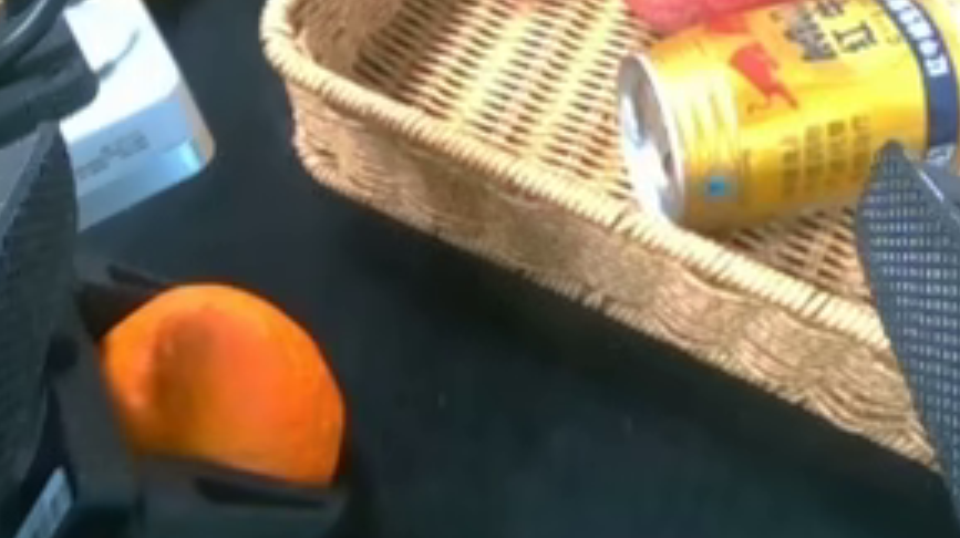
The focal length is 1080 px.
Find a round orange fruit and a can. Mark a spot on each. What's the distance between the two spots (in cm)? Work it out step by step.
Round orange fruit: pixel (217, 376), depth ≈ 28.4 cm
Can: pixel (772, 94), depth ≈ 31.2 cm
Gap across the image ≈ 17.4 cm
Depth gap = 31.2 - 28.4 = 2.8 cm
Straight-line distance = √(gap across the image² + depth gap²) = √(17.4² + 2.8²) = 17.6 cm
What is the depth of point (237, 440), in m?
0.282
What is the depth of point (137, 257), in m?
0.387
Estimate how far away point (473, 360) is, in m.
0.356
